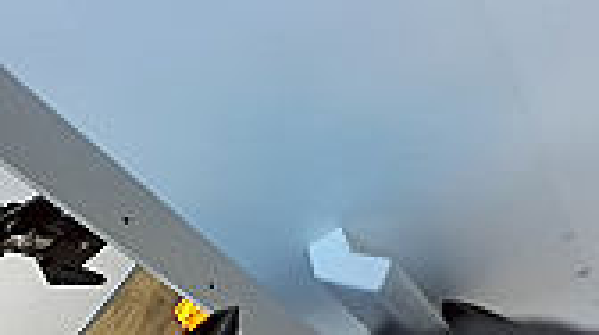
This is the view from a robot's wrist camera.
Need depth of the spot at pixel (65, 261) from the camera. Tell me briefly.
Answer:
Looks like 39.1 centimeters.
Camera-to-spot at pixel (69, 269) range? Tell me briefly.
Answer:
Around 39.1 centimeters.
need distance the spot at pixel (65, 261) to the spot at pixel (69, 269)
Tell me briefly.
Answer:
The distance is about 1.0 centimeters.
